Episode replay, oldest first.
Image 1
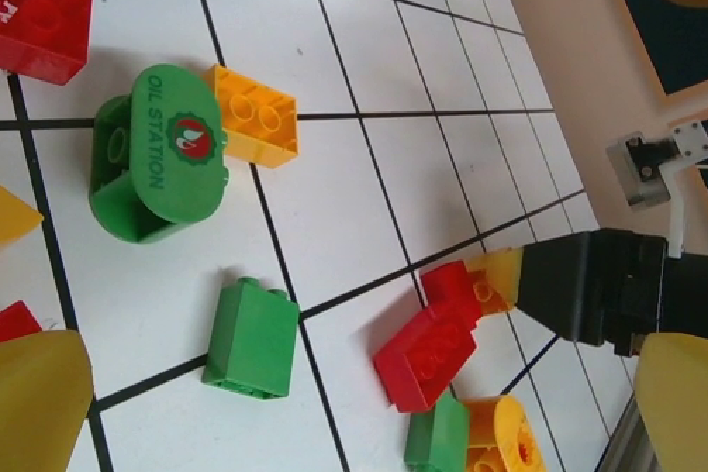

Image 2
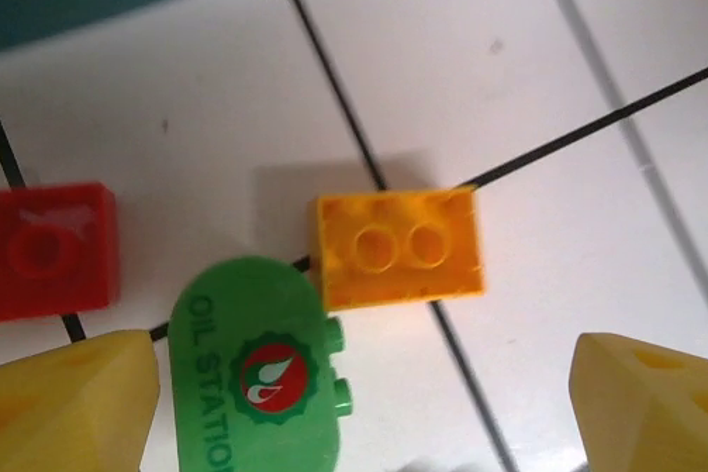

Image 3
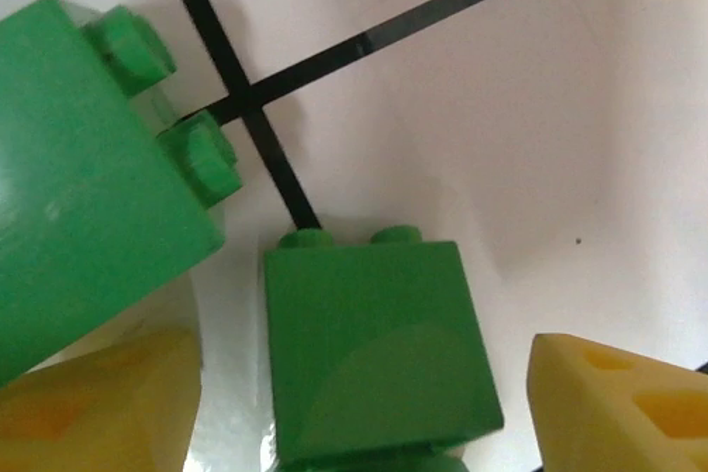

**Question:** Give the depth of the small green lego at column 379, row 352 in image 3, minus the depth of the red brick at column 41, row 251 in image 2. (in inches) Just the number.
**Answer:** -2.3

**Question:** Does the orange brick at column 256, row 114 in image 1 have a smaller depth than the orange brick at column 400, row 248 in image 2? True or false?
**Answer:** False.

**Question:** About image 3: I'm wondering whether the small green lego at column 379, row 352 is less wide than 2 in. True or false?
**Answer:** True.

